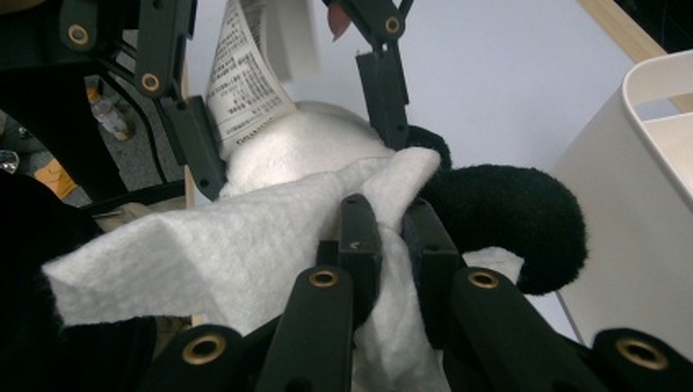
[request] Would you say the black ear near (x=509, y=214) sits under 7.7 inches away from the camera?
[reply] Yes
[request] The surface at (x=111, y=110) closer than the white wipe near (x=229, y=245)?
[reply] No
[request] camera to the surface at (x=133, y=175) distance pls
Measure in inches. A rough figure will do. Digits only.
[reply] 44
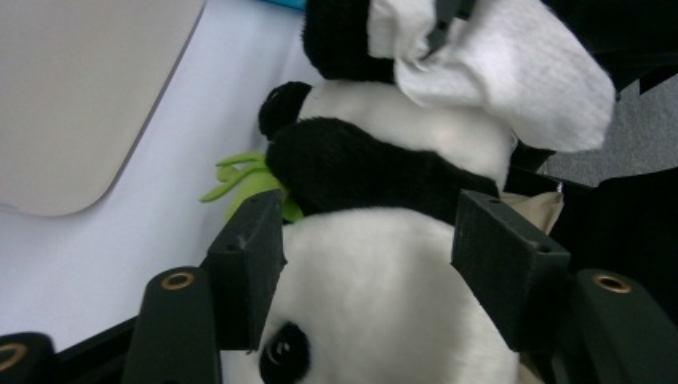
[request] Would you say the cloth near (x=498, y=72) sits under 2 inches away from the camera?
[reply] No
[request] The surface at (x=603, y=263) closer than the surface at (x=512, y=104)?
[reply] No
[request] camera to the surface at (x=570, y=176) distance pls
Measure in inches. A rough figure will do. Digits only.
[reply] 42
